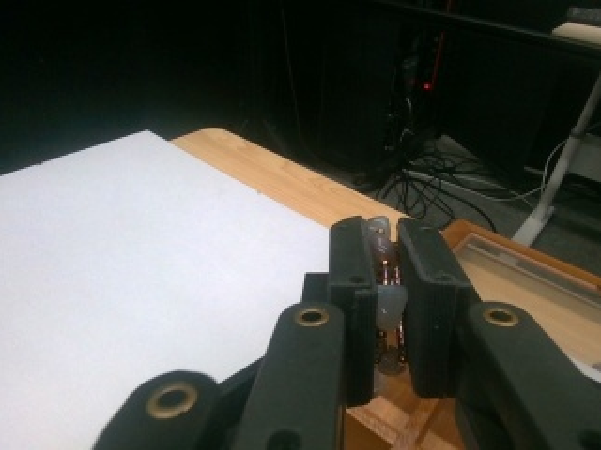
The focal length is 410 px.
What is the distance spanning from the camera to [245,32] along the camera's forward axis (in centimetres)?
134.2

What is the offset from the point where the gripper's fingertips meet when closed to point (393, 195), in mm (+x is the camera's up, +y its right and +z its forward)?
(133, 382, 1610)

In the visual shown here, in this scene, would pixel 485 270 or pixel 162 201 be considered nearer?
pixel 485 270

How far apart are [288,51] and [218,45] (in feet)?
0.789

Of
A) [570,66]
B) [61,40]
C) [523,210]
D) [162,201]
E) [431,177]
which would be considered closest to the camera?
[162,201]

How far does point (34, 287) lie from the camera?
313 mm

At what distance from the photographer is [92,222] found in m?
0.377

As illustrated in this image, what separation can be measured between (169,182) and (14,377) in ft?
0.749

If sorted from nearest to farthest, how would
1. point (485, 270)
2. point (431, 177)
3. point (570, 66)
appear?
point (485, 270) → point (570, 66) → point (431, 177)

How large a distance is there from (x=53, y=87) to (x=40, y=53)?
78mm

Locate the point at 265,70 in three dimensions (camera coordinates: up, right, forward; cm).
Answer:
(53.4, -11.6, 141.9)

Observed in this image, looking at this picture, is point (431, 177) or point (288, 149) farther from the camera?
point (431, 177)

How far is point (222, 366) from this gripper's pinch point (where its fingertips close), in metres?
0.186

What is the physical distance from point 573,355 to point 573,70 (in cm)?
145.5

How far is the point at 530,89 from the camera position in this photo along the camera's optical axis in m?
1.438

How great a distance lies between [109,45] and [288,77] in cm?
59.6

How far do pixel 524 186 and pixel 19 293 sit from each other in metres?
1.806

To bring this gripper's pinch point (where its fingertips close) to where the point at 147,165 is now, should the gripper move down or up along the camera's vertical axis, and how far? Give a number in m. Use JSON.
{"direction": "up", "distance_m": 0.073}

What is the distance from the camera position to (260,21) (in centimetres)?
132.1

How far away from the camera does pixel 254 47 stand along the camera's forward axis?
134.8 cm

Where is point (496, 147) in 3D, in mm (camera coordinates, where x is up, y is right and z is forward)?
(330, 831, 1656)

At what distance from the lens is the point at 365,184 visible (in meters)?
1.735

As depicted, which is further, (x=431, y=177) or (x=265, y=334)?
(x=431, y=177)

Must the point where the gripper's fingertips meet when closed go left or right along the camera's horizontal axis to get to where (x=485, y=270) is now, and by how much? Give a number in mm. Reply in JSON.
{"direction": "right", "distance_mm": 147}

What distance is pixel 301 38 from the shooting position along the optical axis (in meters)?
1.428

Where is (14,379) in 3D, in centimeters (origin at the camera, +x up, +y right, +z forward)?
(-9.2, -16.8, 25.4)

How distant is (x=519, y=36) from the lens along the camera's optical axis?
0.847 m
